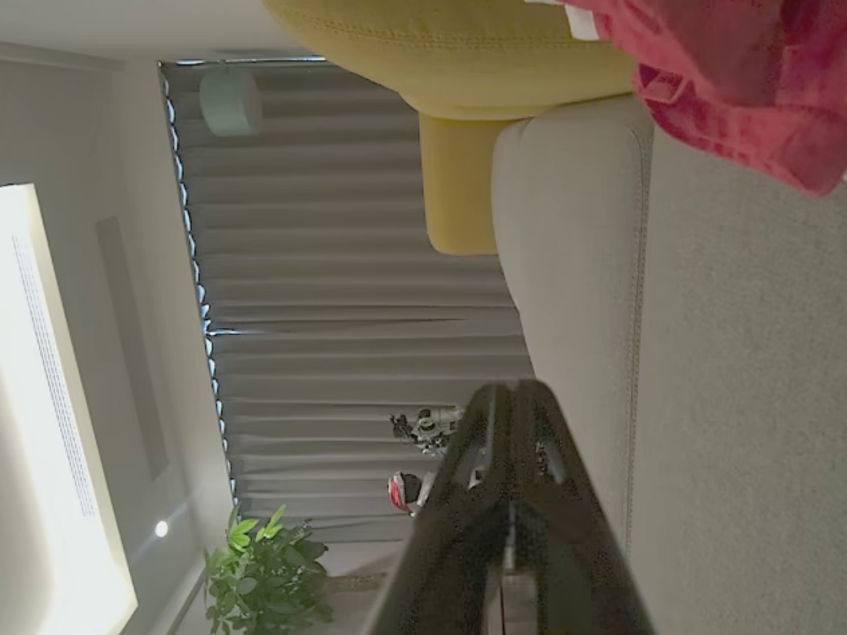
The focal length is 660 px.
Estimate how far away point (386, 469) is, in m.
4.235
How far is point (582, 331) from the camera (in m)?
0.751
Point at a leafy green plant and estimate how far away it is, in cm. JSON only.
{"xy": [262, 586], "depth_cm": 349.2}
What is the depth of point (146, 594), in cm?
359.8
